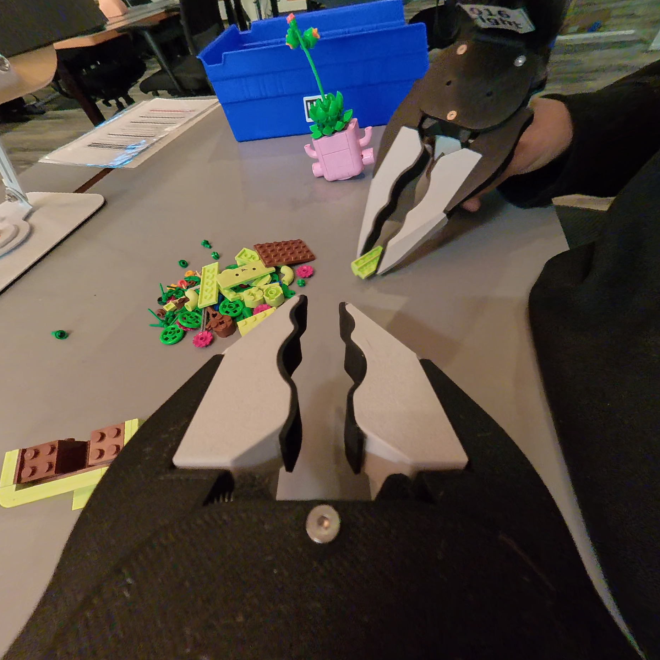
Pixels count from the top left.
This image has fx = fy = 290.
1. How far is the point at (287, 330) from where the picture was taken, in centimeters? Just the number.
11
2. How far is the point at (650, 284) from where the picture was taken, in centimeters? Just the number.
15
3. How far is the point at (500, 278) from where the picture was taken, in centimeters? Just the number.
23
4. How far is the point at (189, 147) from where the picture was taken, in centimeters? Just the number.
46
